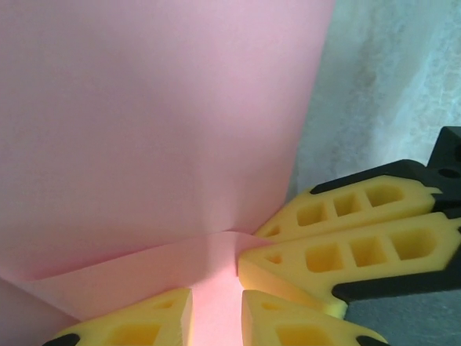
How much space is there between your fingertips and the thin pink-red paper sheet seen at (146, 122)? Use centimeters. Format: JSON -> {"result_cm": 5.8}
